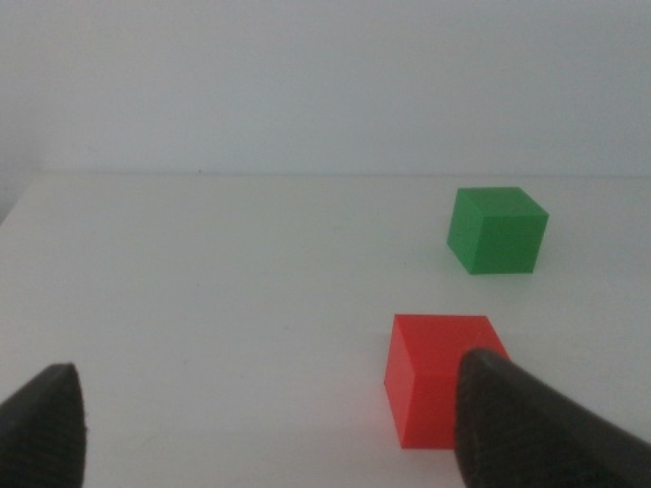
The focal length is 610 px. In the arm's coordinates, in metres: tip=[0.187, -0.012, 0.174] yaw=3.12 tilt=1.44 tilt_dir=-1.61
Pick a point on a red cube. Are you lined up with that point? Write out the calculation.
Red cube: pixel (431, 338)
Where the gripper would land if it went straight down: below the picture
Gap right in the picture ≈ 0.095 m
Gap up in the picture ≈ 0.172 m
Picture right, in the arm's axes = (cos(yaw), sin(yaw)) = (cos(3.12), sin(3.12)) = (-1.000, 0.022)
Picture up, in the arm's axes = (-sin(yaw), cos(yaw)) = (-0.022, -1.000)
Move = gap right · picture right + gap up · picture up = 0.095 · (-1.000, 0.022) + 0.172 · (-0.022, -1.000) = (-0.099, -0.170) m
Target = tip + move = (0.187, -0.012) + (-0.099, -0.170) = (0.088, -0.182) m
Length of the move = √((-0.099)² + (-0.170)²) = 0.197 m
Lined up (within 0.02 m)? 0.197 ≥ 0.02, so no
